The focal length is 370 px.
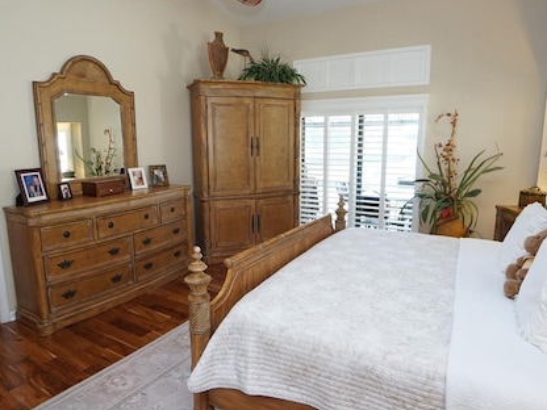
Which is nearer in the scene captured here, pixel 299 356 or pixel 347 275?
pixel 299 356

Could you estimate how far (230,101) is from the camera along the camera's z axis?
164 inches

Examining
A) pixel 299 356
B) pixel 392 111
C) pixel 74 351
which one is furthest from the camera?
pixel 392 111

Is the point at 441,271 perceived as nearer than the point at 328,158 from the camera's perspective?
Yes

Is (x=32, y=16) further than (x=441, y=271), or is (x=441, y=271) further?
(x=32, y=16)

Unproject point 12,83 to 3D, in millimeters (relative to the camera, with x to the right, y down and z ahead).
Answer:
(-2025, -945, 2885)

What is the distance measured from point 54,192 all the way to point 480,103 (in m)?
4.16

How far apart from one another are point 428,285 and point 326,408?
869 mm

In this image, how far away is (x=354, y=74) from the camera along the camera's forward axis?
4.38m

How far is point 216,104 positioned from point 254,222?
1.43 metres

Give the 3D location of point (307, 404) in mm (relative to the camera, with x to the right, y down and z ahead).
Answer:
(135, 799, 1501)

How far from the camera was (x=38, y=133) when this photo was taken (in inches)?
121

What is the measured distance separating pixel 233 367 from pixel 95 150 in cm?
271

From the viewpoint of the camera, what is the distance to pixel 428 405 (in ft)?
4.19

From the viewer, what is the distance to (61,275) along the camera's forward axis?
9.33 ft

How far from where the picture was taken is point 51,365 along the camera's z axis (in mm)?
2427

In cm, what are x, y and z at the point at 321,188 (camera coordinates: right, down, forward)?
(62, -21, 480)

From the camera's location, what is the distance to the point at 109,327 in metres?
2.91

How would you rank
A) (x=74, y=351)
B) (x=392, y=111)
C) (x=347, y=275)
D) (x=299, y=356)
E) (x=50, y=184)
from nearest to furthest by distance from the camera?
(x=299, y=356) < (x=347, y=275) < (x=74, y=351) < (x=50, y=184) < (x=392, y=111)

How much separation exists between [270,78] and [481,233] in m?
2.94

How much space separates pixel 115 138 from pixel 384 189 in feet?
9.81

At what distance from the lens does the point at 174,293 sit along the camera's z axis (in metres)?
3.53

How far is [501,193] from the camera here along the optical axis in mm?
3856
